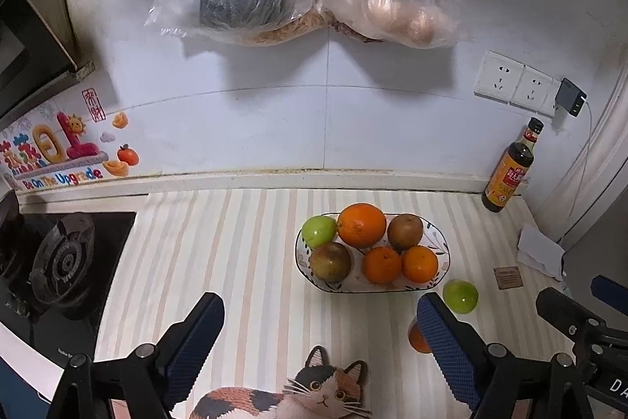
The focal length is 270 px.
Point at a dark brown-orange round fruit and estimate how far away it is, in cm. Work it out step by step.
Pixel: (381, 267)
Endpoints: (362, 265), (401, 265)
Size in the image = 401 - 362 = 39 px
Real size ≈ 6.2 cm
Distance = focal length × real size / size in the image = 270 × 6.2 / 39 = 42.9 cm
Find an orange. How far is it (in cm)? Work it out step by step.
Pixel: (361, 224)
Endpoints: (337, 226), (386, 226)
Size in the image = 386 - 337 = 49 px
Real size ≈ 8.1 cm
Distance = focal length × real size / size in the image = 270 × 8.1 / 49 = 44.6 cm
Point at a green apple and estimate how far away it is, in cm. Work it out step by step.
Pixel: (318, 229)
Endpoints: (303, 237), (336, 222)
Size in the image = √((336 - 303)² + (237 - 222)²) = 36 px
Real size ≈ 6.0 cm
Distance = focal length × real size / size in the image = 270 × 6.0 / 36 = 45.0 cm
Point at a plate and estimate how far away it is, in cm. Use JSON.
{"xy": [354, 282], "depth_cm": 42.1}
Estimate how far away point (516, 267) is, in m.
0.442
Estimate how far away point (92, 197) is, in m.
0.537
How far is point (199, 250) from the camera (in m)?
0.462
